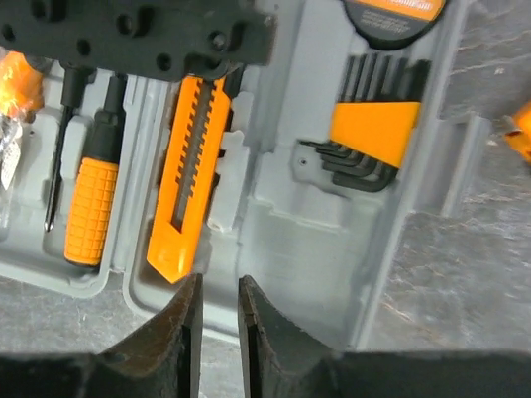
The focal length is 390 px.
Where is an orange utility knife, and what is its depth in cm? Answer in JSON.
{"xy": [201, 118], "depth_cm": 18.2}
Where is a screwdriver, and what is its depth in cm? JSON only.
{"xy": [93, 195], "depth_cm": 19.2}
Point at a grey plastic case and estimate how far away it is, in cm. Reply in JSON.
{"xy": [316, 242], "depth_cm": 19.9}
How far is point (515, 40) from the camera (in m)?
0.178
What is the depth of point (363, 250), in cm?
19.6
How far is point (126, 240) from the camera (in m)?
0.194
